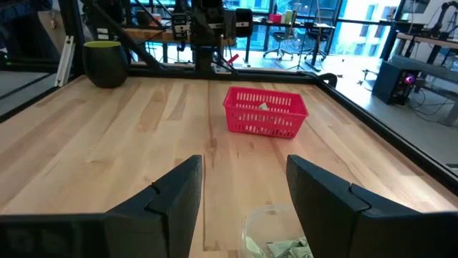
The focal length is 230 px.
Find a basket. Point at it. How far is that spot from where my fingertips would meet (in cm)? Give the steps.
Where the fingertips would meet: at (250, 167), depth: about 10.9 cm
Basket: at (275, 122), depth: about 41.2 cm
Ahead = object depth - fingertip depth = 41.2 - 10.9 = 30.3 cm
Right of the fingertips: about 7.5 cm
Down from the fingertips: about -2.9 cm
Total distance = sqrt(ahead^2 + right^2 + down^2) = sqrt(30.3^2 + 7.5^2 + (-2.9)^2) = 31.3 cm
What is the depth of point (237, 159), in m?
0.37
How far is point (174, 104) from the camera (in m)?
0.54
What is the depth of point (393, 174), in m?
0.36
